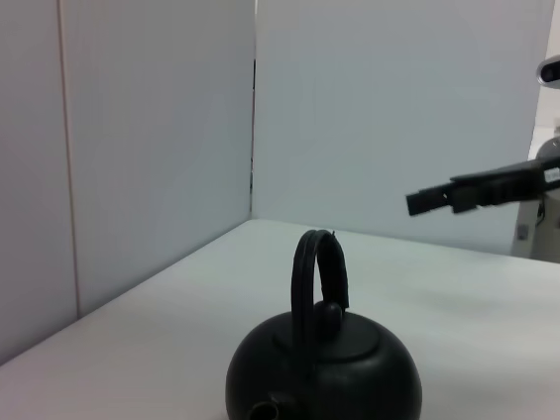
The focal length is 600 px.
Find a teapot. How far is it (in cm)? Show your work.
Location: (324, 393)
Endpoints: (258, 325), (418, 418)
Span in the image = √((418 − 258)² + (418 − 325)²) = 185 px
Actual span ≈ 12.3 cm
Depth = focal length × actual span ÷ span in the image = 600 × 12.3 ÷ 185 = 39.9 cm
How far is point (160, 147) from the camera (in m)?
0.697
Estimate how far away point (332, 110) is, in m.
0.884
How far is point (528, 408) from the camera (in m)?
0.489
